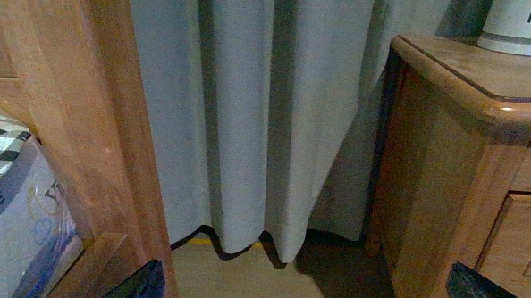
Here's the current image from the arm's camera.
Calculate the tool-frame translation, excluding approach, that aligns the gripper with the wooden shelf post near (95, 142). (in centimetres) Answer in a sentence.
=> Move the gripper 15.0 cm to the left and 3.2 cm down.
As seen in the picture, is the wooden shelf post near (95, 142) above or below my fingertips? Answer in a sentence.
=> In the picture, the wooden shelf post near (95, 142) is above the fingertips.
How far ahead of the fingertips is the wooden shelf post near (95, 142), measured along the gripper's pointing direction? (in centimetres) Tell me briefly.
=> Roughly 19.2 cm ahead of the tips.
